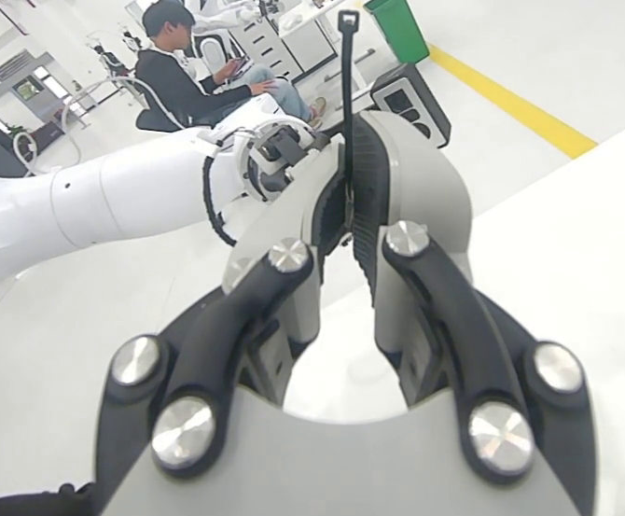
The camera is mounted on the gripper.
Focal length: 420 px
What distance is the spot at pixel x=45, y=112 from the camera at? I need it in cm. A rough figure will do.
547 cm.
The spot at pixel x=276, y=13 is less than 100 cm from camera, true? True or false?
False.
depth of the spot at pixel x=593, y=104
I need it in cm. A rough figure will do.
138 cm.
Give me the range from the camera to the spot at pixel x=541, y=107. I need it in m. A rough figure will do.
1.53 m.
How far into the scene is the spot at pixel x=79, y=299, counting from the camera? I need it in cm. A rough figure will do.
294 cm.
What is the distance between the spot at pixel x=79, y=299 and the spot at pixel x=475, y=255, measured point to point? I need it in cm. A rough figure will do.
297 cm.
